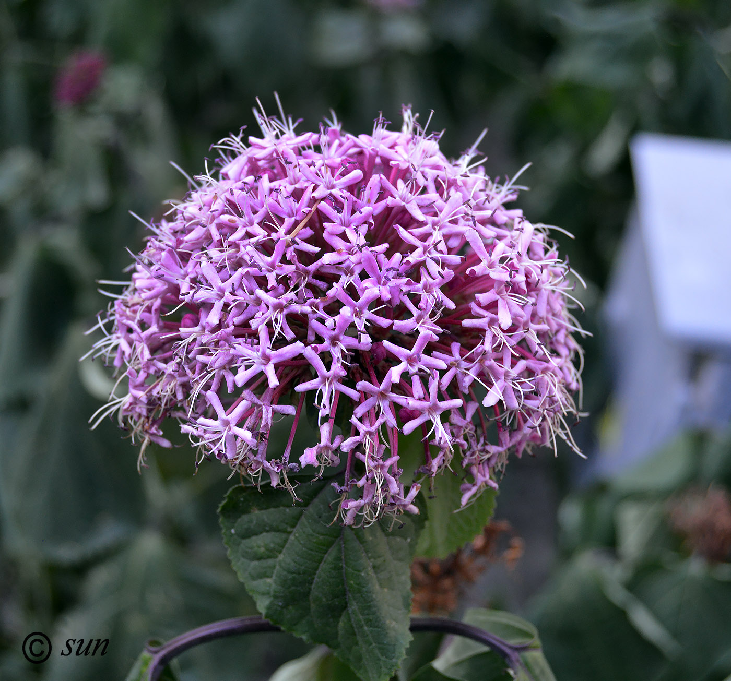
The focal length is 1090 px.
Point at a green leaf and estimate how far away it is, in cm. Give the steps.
Position in the image: (451, 517)
Edges: (425, 557), (485, 489)
Span in the image = sqrt((485 - 425)**2 + (557 - 489)**2) = 91 px
Actual span ~ 2.4 cm
Depth = focal length * actual span / span in the image = 1090 * 2.4 / 91 = 28.7 cm
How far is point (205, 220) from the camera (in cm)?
27.2
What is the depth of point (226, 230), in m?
0.269
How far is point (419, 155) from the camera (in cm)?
28.2
